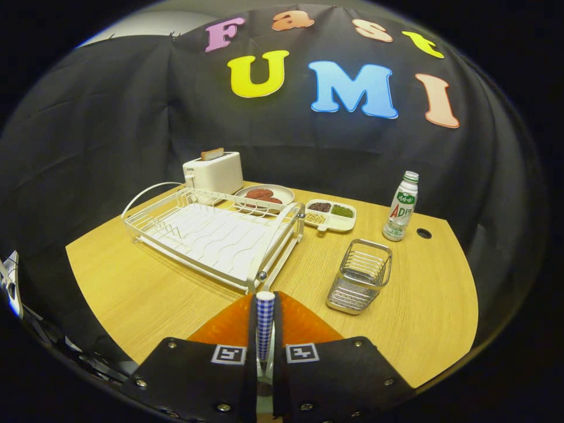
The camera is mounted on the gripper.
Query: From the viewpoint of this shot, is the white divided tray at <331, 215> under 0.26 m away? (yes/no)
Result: no
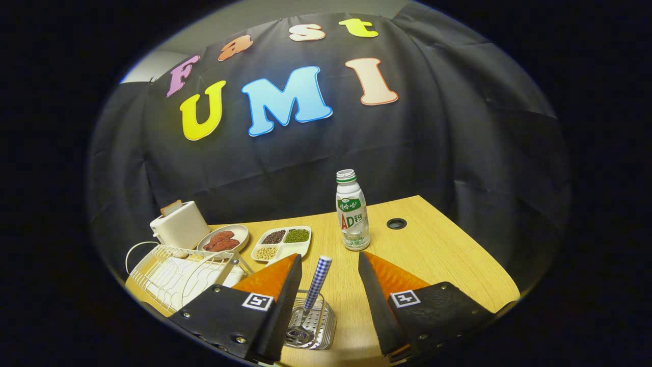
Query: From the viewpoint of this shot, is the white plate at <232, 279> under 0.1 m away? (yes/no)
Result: no
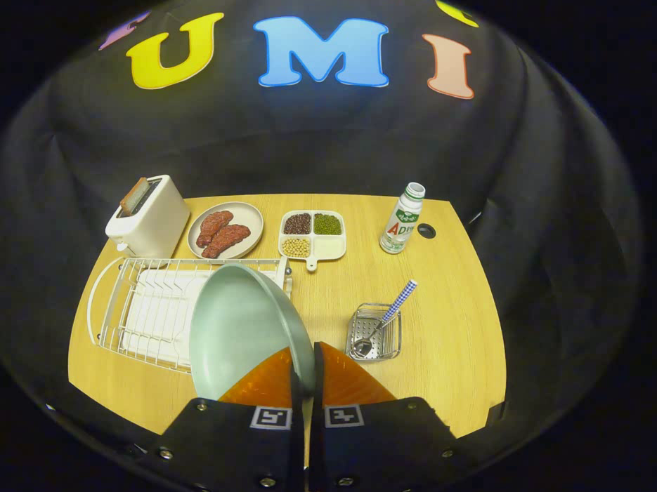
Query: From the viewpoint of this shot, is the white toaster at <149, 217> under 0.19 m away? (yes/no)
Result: no
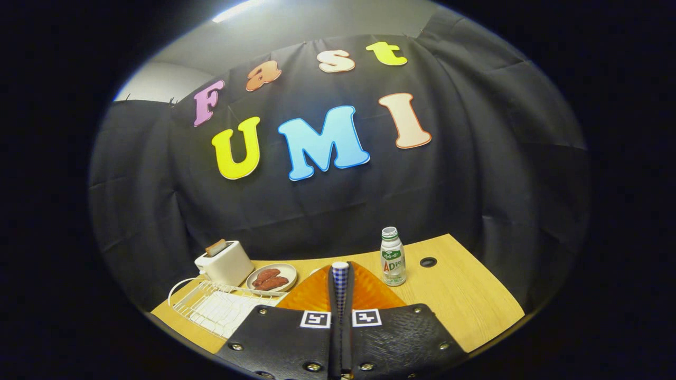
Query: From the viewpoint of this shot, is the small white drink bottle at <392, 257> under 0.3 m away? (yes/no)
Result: no
